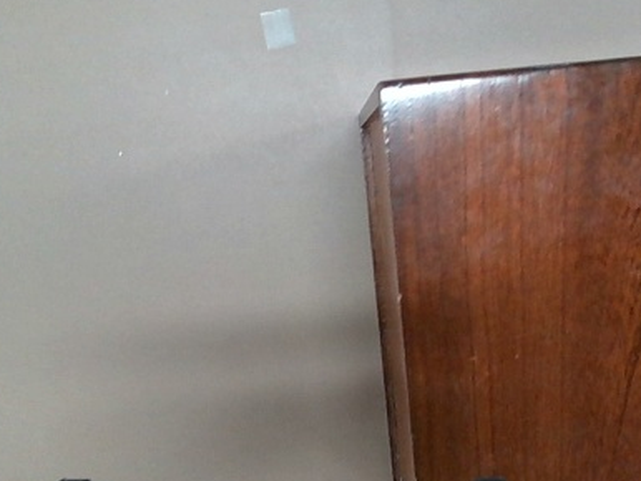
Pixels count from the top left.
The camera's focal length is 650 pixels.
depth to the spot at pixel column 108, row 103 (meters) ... 0.538
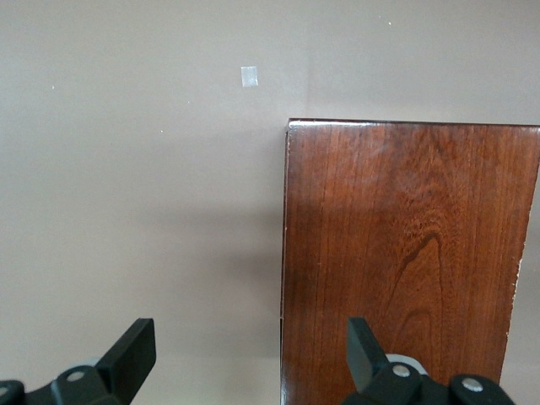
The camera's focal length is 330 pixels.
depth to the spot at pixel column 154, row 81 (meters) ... 0.517
